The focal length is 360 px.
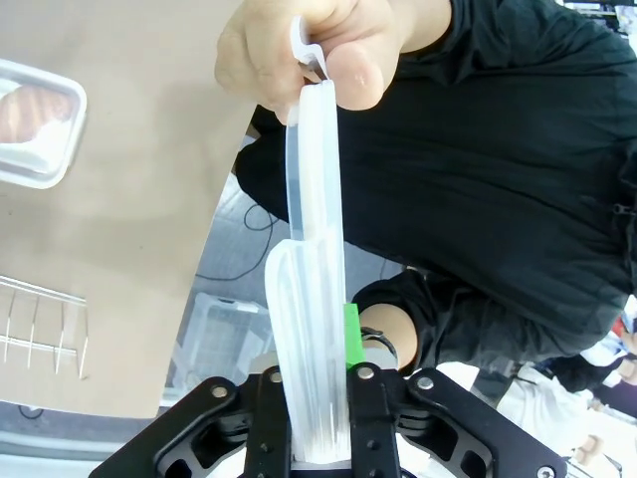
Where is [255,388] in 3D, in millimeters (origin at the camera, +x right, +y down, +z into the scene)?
(-19, 42, 101)

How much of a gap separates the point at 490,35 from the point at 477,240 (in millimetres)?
239

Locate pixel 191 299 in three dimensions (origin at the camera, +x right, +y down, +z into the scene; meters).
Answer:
(-0.537, 0.221, 1.474)

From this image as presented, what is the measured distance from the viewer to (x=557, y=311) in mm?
365

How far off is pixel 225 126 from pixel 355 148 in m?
0.20

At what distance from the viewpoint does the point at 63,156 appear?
1.197ft

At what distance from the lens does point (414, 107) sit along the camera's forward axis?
0.42 meters

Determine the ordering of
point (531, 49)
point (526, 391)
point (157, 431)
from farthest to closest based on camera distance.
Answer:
point (526, 391) → point (531, 49) → point (157, 431)

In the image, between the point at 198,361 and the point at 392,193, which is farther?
the point at 198,361

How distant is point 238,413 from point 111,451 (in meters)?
1.90

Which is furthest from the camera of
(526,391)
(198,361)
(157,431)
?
(526,391)

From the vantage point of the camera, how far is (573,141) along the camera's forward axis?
323 mm

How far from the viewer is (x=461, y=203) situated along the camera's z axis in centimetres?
41.4

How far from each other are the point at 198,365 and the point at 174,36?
4.717ft

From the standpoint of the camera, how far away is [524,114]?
0.34m

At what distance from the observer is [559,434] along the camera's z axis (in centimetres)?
189.8

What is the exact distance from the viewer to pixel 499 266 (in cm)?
39.5

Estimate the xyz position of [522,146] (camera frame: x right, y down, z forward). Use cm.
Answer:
(22.3, -11.0, 34.4)

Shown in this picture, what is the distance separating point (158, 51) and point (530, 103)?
0.48m

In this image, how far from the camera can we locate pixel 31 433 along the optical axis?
110.4 cm

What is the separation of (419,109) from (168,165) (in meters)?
0.35

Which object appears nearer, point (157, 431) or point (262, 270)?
point (157, 431)
